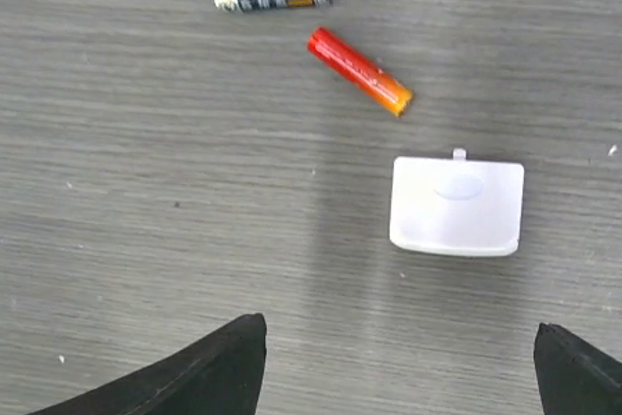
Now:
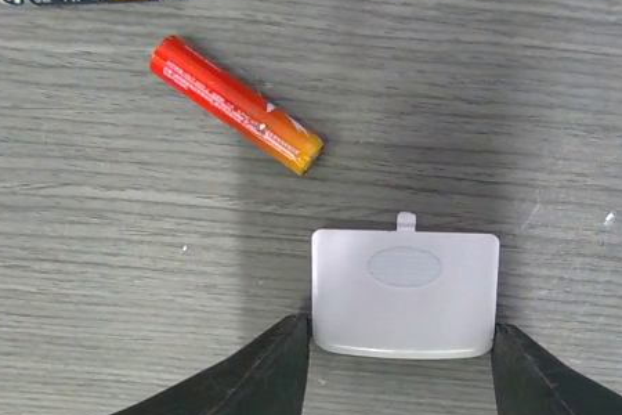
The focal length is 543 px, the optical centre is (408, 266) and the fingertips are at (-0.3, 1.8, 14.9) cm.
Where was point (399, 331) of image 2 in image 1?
[452, 233]
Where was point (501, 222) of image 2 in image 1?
[534, 153]
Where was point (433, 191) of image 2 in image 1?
[486, 131]
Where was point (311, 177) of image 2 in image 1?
[404, 121]
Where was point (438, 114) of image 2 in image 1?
[491, 78]
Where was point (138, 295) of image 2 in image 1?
[278, 206]
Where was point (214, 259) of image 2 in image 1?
[332, 180]
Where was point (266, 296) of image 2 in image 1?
[365, 207]
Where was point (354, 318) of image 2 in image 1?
[421, 223]
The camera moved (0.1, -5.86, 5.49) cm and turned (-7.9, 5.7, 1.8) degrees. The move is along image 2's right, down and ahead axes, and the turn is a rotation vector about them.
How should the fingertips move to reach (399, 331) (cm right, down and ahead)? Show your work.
Same point in image 1: (452, 233)
Lens distortion: small
Corrected for the turn = (452, 233) rotated by (7.9, -5.7, -1.8) degrees = (396, 156)
Parallax in y = 156 - 331 = -175 px
Pixels from centre = 156 - 266 = -110 px
Depth = (focal length · move down - pixels from centre · move ahead) / parallax = (543 · (-5.86) - (-110) · 5.49) / (-175) = (-3181.98 - (-603.9)) / (-175) = -2578.08 / (-175) = 14.7 cm
Right of the camera = (x - centre x) · depth / focal length = (399 - 408) · 14.7 / 543 = -0.2 cm
Down from the camera = (y - centre y) · depth / focal length = (331 - 266) · 14.7 / 543 = 1.8 cm
Offset = (right, down, depth) - fingertips = (-0.2, 1.8, 14.7) - (-0.3, 1.8, 14.9) = (0.1, 0.0, -0.2) cm
Is that point where the fingertips would close? yes
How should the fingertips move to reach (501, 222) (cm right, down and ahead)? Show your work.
Same point in image 1: (534, 153)
Lens distortion: small
Corrected for the turn = (534, 153) rotated by (7.9, -5.7, -1.8) degrees = (477, 72)
Parallax in y = 72 - 222 = -150 px
Pixels from centre = 72 - 266 = -194 px
Depth = (focal length · move down - pixels from centre · move ahead) / parallax = (543 · (-5.86) - (-194) · 5.49) / (-150) = (-3181.98 - (-1065.06)) / (-150) = -2116.92 / (-150) = 14.1 cm
Right of the camera = (x - centre x) · depth / focal length = (501 - 408) · 14.1 / 543 = 2.4 cm
Down from the camera = (y - centre y) · depth / focal length = (222 - 266) · 14.1 / 543 = -1.1 cm
Offset = (right, down, depth) - fingertips = (2.4, -1.1, 14.1) - (-0.3, 1.8, 14.9) = (2.7, -2.9, -0.8) cm
Is that point where the fingertips would close? no
